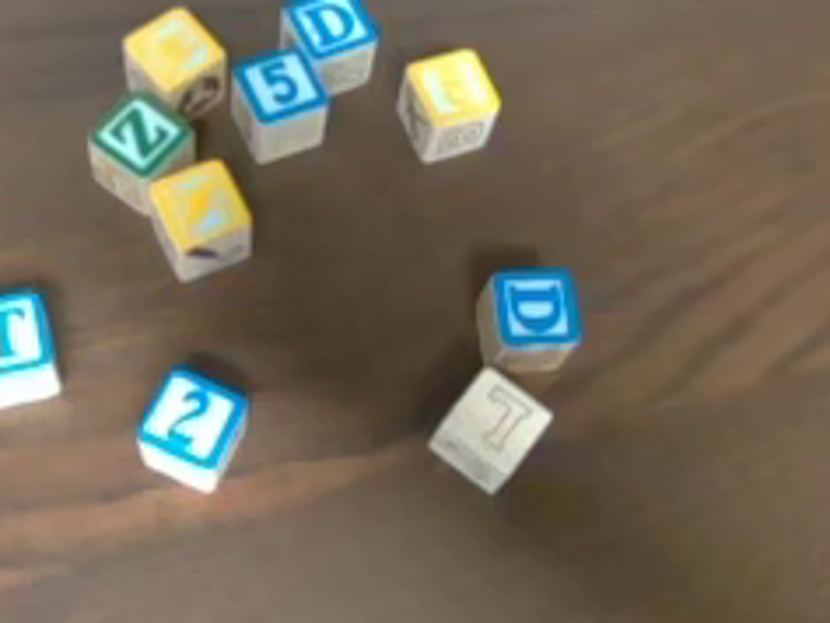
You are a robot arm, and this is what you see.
Where along the depth axis is the yellow-faced cube at pixel (450,99), counting from the camera? [cm]
45.5 cm
With the gripper opened to 6 cm, will the yellow-faced cube at pixel (450,99) fit between the fingers? True or false?
True
